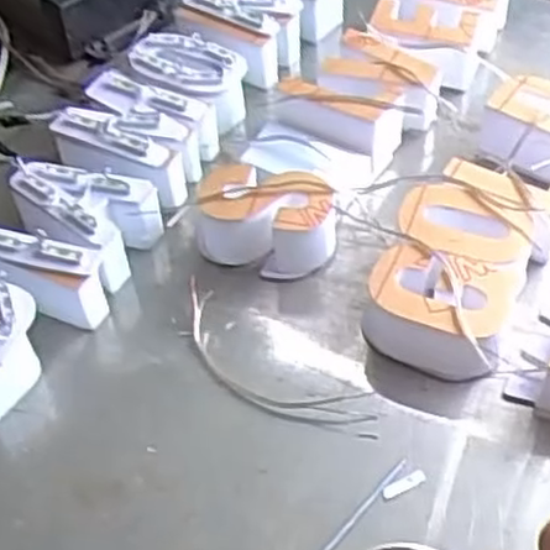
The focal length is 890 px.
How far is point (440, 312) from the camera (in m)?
0.516
